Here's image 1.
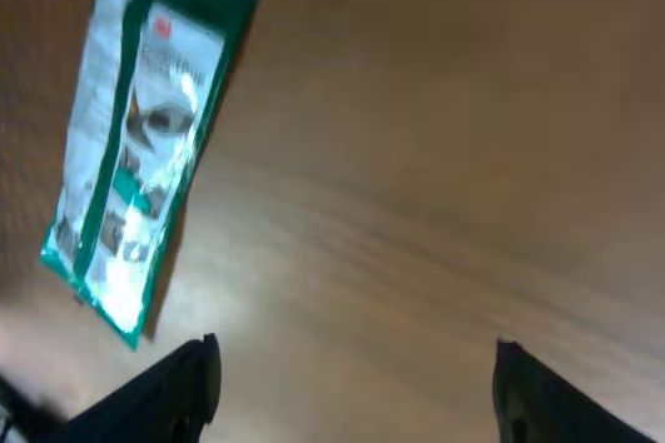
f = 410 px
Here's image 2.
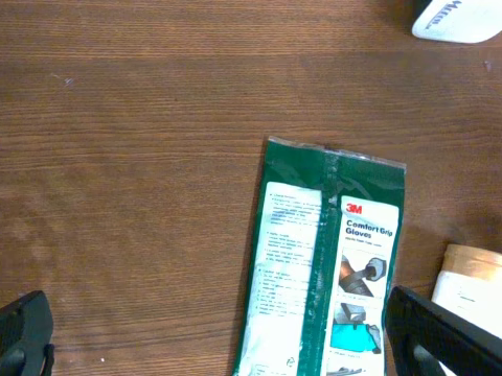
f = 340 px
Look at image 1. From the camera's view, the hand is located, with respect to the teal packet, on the right.
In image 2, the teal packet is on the right.
